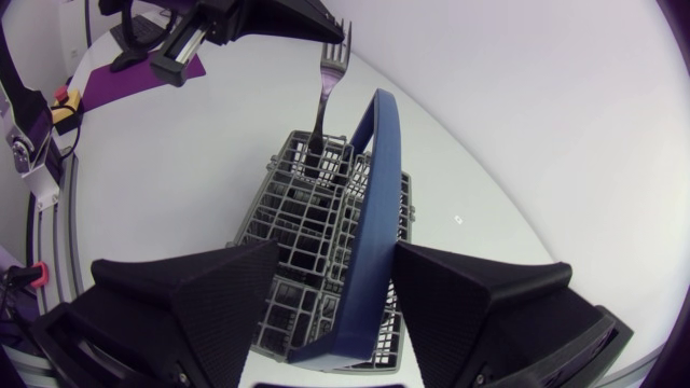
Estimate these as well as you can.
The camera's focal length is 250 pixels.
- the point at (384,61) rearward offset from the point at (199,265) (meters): 0.71
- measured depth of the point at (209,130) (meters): 0.39
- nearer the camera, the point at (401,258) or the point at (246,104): point at (401,258)
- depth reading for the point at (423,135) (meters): 0.60
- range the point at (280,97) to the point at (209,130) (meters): 0.19
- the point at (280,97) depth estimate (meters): 0.52
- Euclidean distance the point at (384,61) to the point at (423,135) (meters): 0.35
